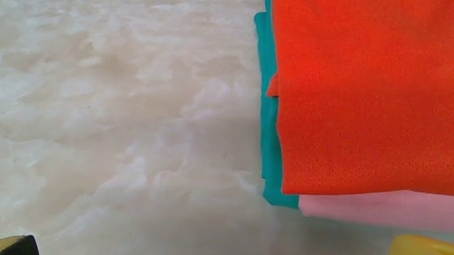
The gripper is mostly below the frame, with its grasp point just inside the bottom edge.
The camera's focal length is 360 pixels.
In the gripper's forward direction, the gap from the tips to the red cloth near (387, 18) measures 13 cm.
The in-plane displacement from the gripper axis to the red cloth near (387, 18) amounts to 10 cm right and 4 cm up.
